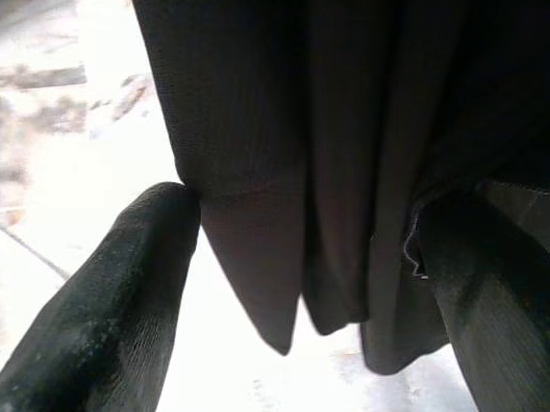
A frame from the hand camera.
The difference in camera distance, the point at 94,194 minus the point at 411,394, is 227 mm.
The point at 219,63 and the point at 14,82 sit about 1179 mm from each other.
In this image, the depth of the point at 273,103 is roughly 81 mm.
The z-distance from the camera to the point at 458,297 is 76 mm.
The 3D distance between the point at 94,194 and the point at 458,297 comes to 873 mm.
From the lens, the point at 230,127 is about 85 mm away.
